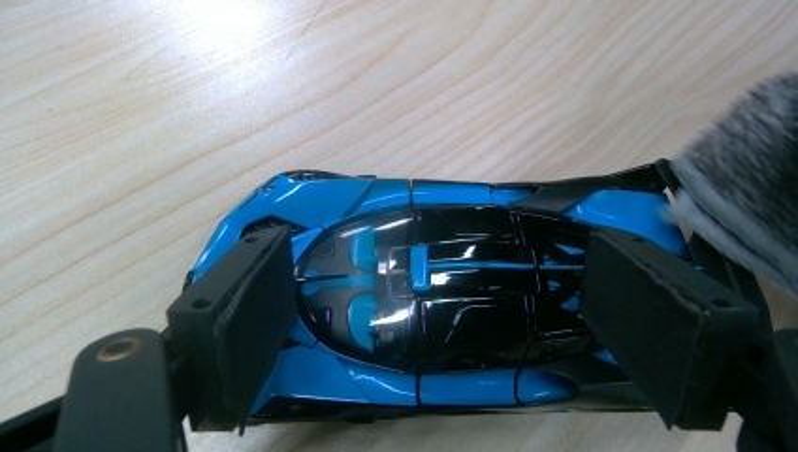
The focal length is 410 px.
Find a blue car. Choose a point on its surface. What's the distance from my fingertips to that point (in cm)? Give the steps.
Where the fingertips would meet: at (434, 253), depth ≈ 11.4 cm
Blue car: at (439, 328), depth ≈ 8.5 cm
Ahead = object depth - fingertip depth = 8.5 - 11.4 = -2.9 cm
Right of the fingertips ≈ -0.1 cm
Down from the fingertips ≈ 1.4 cm
Distance = √(ahead² + right² + down²) = √((-2.9)² + (-0.1)² + 1.4²) = 3.2 cm
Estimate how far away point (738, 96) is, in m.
0.185
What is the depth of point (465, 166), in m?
0.155
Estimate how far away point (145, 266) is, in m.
0.129
